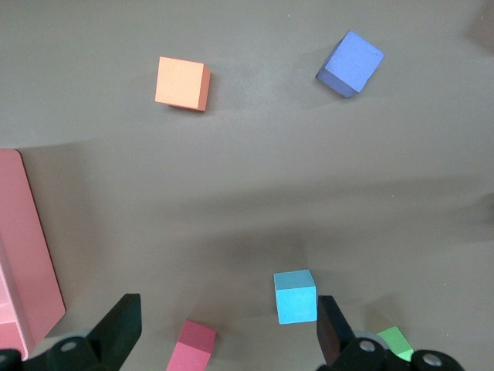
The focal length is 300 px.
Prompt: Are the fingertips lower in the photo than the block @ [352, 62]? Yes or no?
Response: yes

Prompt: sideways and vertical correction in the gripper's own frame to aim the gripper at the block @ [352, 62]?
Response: right: 0.148 metres, up: 0.210 metres

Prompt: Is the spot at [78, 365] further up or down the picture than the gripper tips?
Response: down

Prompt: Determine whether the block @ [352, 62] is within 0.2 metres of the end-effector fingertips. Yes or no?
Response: no

